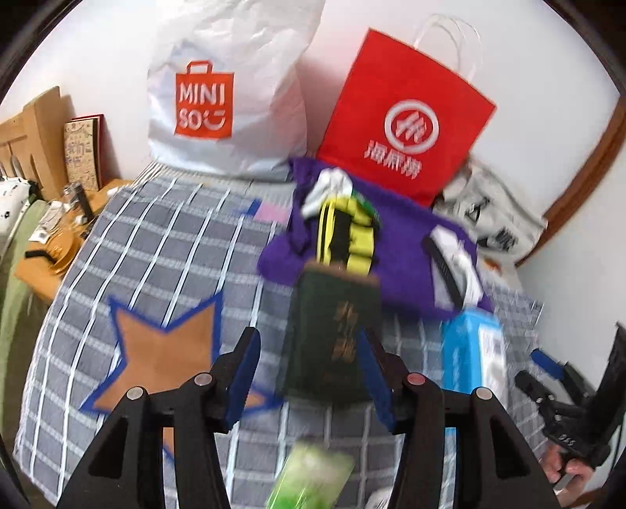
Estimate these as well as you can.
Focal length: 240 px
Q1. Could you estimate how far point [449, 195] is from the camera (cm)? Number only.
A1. 39.4

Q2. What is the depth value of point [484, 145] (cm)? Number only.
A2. 37.3

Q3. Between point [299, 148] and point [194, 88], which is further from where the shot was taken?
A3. point [299, 148]

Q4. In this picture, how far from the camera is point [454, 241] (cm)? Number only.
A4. 36.3

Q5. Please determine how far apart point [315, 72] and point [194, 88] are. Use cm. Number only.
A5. 23.5

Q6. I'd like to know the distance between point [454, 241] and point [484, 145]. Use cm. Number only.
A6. 27.0

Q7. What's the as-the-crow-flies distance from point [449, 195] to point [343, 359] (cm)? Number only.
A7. 39.5

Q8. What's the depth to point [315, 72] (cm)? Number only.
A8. 31.3

